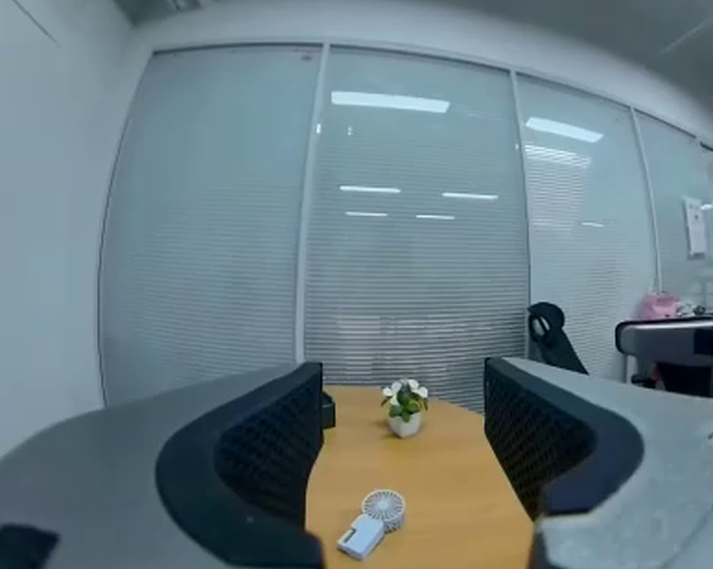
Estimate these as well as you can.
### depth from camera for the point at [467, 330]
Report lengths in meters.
1.26

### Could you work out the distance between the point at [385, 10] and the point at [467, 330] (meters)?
1.88

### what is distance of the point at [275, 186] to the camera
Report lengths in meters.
1.23

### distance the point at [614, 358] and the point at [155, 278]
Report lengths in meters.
2.50

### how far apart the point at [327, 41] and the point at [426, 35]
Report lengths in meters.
0.59

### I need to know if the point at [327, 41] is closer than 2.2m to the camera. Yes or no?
yes

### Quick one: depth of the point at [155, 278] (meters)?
1.26

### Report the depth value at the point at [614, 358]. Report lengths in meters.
1.26

